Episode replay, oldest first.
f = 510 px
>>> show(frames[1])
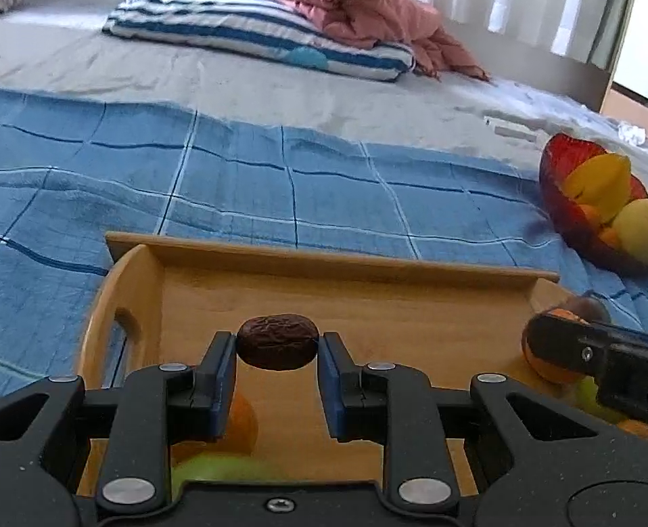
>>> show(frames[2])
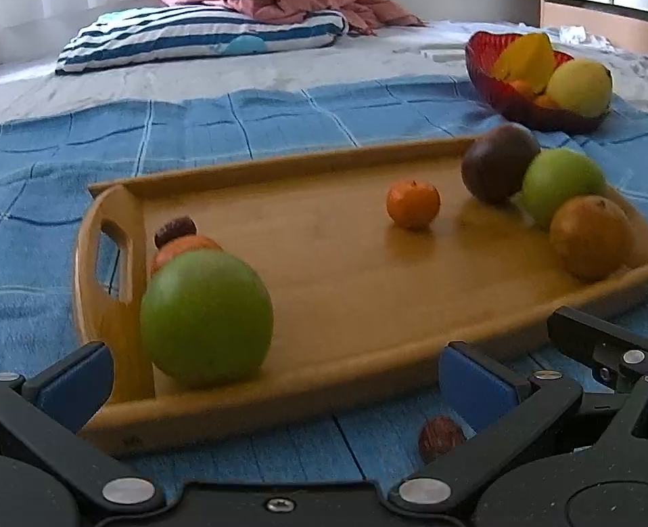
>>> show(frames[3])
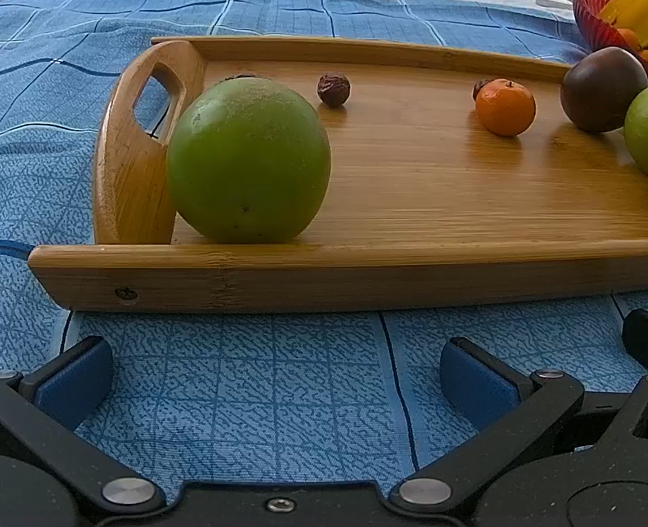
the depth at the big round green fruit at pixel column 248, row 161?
15cm

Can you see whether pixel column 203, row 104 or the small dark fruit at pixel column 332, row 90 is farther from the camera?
the small dark fruit at pixel column 332, row 90

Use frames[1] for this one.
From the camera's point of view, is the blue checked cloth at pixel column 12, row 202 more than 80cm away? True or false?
false

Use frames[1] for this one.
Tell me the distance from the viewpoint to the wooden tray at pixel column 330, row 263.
37cm

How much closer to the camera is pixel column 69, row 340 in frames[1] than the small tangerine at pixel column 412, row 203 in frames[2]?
7cm

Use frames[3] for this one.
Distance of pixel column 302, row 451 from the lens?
13cm

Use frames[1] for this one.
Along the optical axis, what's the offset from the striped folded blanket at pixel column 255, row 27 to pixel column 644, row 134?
24cm

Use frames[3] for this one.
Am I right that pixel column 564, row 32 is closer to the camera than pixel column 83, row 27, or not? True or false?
false

